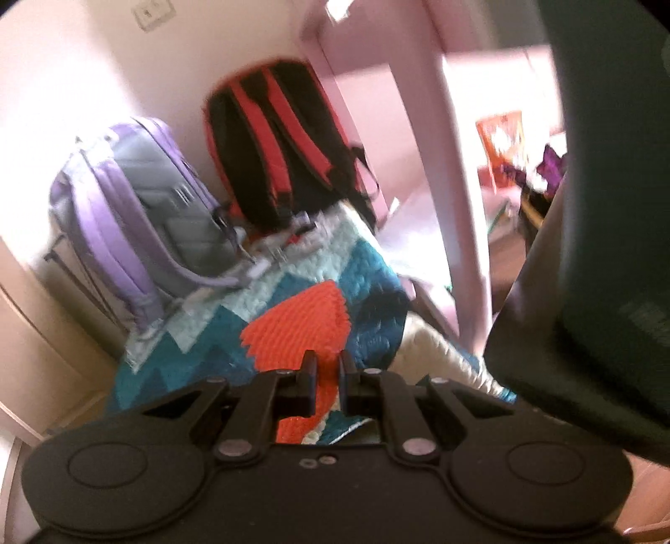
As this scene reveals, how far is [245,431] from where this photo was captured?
0.06 meters

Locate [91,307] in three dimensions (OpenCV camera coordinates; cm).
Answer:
(-72.6, 7.2, 75.5)

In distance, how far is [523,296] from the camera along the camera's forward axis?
0.811 feet

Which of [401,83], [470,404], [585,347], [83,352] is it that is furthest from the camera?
[83,352]

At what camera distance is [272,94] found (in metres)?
0.54

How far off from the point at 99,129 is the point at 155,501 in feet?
2.78

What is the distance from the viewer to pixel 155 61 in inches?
19.44

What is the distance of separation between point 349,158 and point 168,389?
0.55 meters

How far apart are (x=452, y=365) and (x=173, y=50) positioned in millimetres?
820

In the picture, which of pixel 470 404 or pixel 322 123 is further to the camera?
pixel 322 123

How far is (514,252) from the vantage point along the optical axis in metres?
0.73

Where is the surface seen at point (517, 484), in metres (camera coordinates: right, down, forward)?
(0.034, 0.036, 0.039)

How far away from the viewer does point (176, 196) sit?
0.52 meters

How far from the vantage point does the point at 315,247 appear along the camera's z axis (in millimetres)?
584

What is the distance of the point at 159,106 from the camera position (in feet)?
1.82

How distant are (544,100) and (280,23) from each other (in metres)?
0.80

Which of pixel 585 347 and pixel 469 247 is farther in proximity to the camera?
pixel 469 247

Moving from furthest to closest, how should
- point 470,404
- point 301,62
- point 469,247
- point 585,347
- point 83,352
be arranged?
point 83,352 → point 301,62 → point 469,247 → point 585,347 → point 470,404

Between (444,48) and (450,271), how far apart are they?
0.878 ft

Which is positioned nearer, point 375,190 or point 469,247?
point 469,247

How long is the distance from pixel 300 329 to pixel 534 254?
26.2 centimetres

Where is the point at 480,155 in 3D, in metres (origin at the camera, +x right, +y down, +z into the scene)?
(0.424, -0.357, 0.747)

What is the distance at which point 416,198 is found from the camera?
746mm
